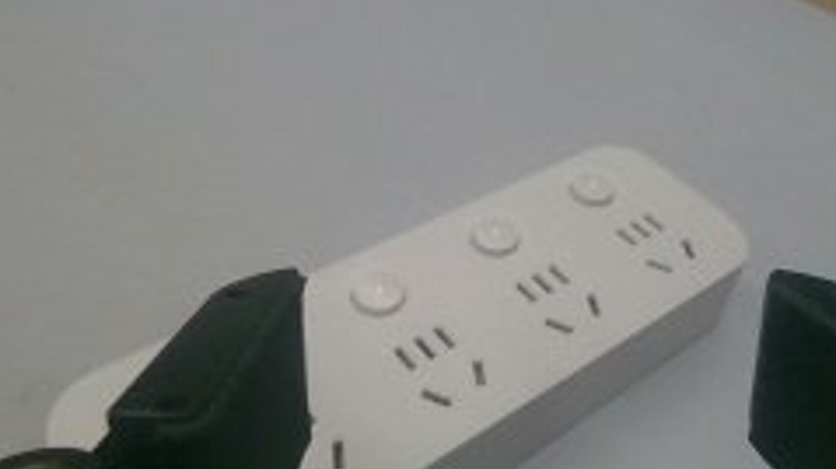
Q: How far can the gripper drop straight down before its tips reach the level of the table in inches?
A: Approximately 4.0 in.
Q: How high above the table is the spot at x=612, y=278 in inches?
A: Approximately 1.3 in.
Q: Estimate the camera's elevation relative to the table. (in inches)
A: Approximately 7.4 in.
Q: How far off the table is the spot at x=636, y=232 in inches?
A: Approximately 1.3 in.
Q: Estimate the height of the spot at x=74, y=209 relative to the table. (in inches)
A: Approximately 0.0 in.
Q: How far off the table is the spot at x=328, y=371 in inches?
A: Approximately 1.3 in.
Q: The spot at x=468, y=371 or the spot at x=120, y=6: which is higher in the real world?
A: The spot at x=468, y=371.
